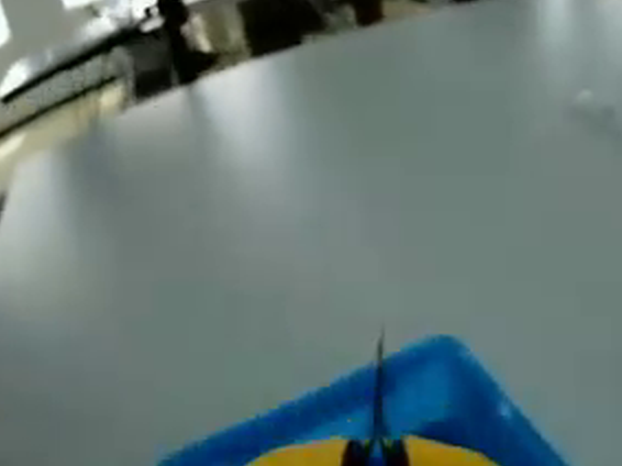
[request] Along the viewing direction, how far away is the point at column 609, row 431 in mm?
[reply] 162 millimetres
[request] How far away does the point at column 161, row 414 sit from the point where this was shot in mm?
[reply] 227 millimetres
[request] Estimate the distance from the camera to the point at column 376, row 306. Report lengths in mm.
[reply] 257 millimetres
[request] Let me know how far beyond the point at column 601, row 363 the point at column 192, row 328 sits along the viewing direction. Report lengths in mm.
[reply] 84 millimetres
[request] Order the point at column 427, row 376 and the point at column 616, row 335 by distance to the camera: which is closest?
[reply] the point at column 427, row 376
